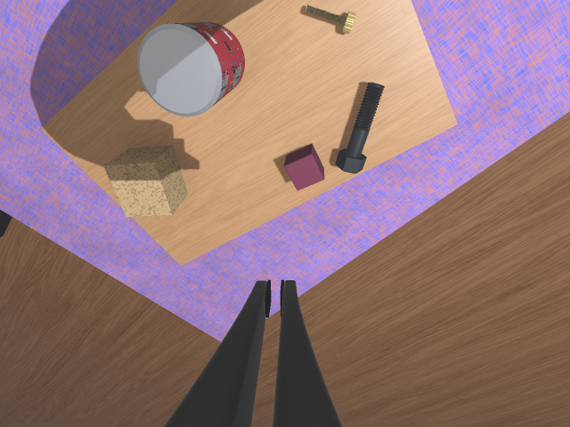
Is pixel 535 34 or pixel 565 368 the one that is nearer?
pixel 535 34

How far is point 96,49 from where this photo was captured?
36.5 centimetres

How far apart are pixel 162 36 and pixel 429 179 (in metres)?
0.349

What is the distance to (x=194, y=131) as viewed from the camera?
0.405 metres

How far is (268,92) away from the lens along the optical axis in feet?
1.218

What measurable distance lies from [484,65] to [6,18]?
54.2cm

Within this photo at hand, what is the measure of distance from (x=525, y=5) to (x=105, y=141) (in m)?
0.510

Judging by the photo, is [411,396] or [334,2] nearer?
[334,2]

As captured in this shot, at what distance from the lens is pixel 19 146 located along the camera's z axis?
442mm

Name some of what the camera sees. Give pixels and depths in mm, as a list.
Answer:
- bolt [360,132]: 362 mm
- cube [304,167]: 378 mm
- box [147,181]: 380 mm
- can [190,66]: 261 mm

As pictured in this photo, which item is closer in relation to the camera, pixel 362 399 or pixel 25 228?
pixel 25 228

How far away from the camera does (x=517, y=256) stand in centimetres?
145.9

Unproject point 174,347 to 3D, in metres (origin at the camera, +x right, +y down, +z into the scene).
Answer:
(-0.746, 0.902, 2.086)

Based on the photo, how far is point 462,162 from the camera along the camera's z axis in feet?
1.308

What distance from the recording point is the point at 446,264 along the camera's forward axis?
1520 millimetres

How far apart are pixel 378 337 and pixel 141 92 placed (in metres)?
1.870

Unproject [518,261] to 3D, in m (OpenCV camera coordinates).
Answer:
(1.110, 0.226, 1.472)

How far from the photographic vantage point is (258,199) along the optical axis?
1.483 ft
